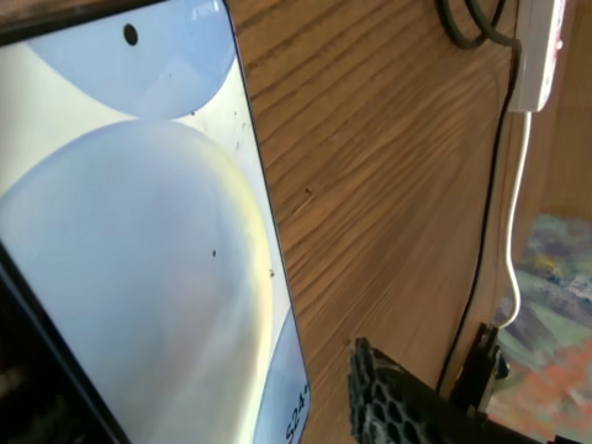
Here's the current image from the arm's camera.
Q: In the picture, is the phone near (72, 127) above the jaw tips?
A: yes
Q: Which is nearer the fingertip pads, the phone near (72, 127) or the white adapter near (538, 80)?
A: the phone
